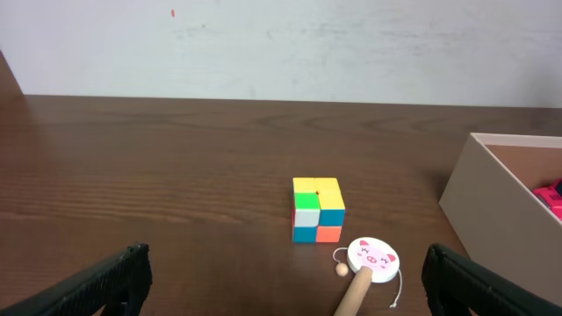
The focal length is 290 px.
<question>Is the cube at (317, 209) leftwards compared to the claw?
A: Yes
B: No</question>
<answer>B</answer>
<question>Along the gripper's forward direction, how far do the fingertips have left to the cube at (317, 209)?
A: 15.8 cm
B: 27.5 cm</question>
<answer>A</answer>
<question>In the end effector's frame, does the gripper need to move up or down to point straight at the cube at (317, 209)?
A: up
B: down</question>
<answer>B</answer>
